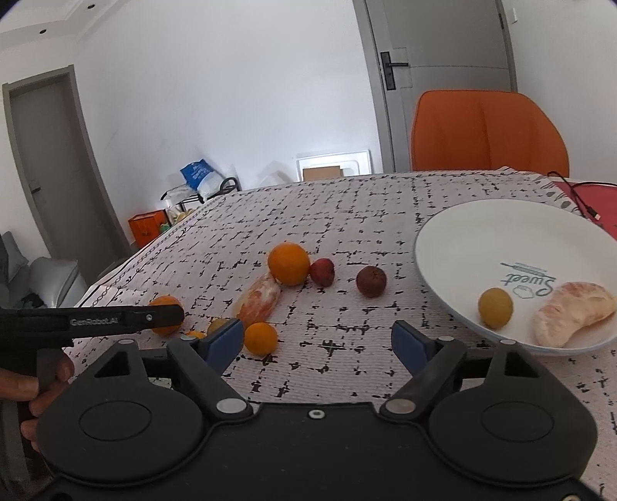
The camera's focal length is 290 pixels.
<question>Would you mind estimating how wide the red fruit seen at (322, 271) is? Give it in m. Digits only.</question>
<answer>0.023</answer>
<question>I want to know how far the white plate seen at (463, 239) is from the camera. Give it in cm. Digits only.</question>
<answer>24.7</answer>
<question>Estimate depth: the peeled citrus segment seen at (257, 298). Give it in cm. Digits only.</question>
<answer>23.5</answer>
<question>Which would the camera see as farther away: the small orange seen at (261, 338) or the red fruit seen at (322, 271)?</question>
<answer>red fruit</answer>
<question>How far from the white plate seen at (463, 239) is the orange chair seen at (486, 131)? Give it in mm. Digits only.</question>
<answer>608</answer>
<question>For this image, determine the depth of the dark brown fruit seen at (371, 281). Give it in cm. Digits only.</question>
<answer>22.9</answer>
